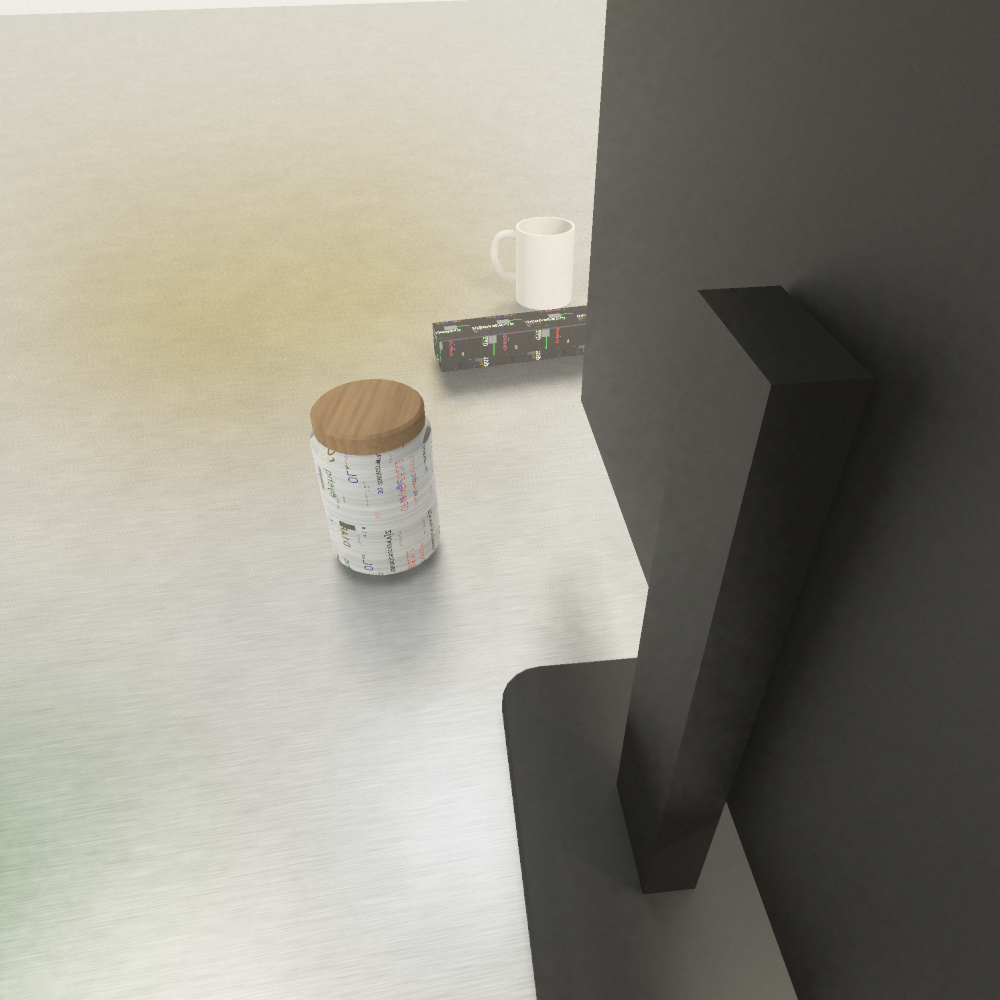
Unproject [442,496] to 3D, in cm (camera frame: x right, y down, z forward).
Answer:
(-4.7, -0.3, 58.6)

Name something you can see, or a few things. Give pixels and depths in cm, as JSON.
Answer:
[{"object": "box", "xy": [509, 338], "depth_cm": 74.1}]

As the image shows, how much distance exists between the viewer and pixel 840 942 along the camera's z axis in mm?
207

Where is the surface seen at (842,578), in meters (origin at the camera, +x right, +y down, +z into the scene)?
(0.091, 0.021, 0.192)

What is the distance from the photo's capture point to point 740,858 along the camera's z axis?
0.348 m

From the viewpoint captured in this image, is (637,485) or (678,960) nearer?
(678,960)

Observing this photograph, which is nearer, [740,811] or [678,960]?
[740,811]

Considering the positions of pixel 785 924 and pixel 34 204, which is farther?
pixel 34 204

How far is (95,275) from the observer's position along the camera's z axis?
968 mm

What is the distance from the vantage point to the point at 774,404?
6.71 inches

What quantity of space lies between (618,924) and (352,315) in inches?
27.96

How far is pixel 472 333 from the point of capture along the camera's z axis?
737 mm

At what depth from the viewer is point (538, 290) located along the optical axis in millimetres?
848

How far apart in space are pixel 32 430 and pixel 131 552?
232 mm

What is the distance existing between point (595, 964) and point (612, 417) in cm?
28.3

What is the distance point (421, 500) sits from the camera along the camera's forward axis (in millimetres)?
487

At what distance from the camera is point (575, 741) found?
39.9 cm

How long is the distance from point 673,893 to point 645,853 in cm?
3.1
